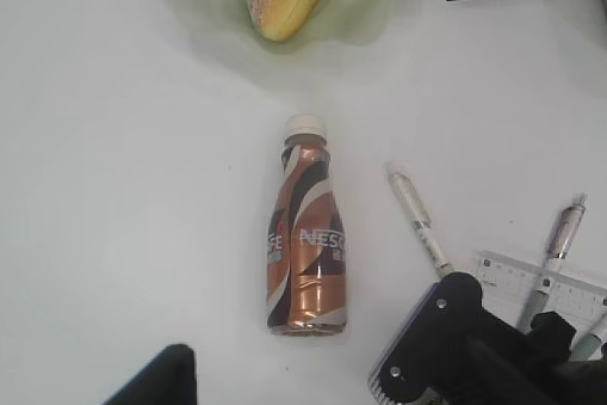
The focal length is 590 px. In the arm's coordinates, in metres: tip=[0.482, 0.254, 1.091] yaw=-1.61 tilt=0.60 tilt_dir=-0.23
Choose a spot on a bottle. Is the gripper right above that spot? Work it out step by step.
Bottle: at (307, 237)
Spot straight below the gripper: (263, 366)
Offset right in the image ≈ 0.027 m
Offset up in the image ≈ 0.088 m
Image right, in the arm's axes = (cos(yaw), sin(yaw)) = (cos(-1.61), sin(-1.61)) = (-0.039, -0.999)
Image up, in the arm's axes = (-sin(yaw), cos(yaw)) = (0.999, -0.039)
Move = offset right × image right + offset up × image up = 0.027 × (-0.039, -0.999) + 0.088 × (0.999, -0.039) = (0.087, -0.030) m
New position = tip + move = (0.482, 0.254) + (0.087, -0.030) = (0.569, 0.224) m
Distance to move = √(0.087² + (-0.030)²) = 0.092 m
Lined up (within 0.02 m)? 0.092 ≥ 0.02, so no
